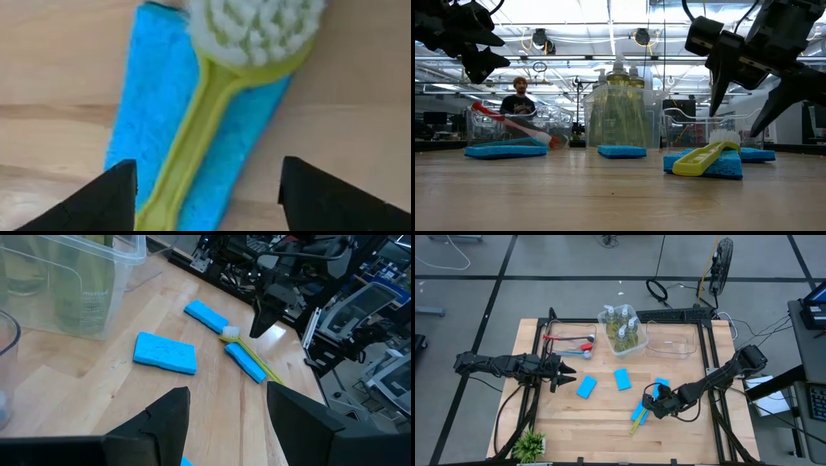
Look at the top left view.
The depth of the blue sponge near column 148, row 97 is 0.148 metres.
In terms of distance to the camera, between the surface at column 327, row 180 and the handle near column 187, row 155 the larger belongs to the handle near column 187, row 155.
The yellow-green dish brush near column 197, row 119 appears at a camera distance of 0.131 metres.
The surface at column 410, row 200 has a depth from the camera of 0.139 metres.
Checking the surface at column 184, row 128 against the surface at column 14, row 167, the farther from the camera turns out to be the surface at column 14, row 167.
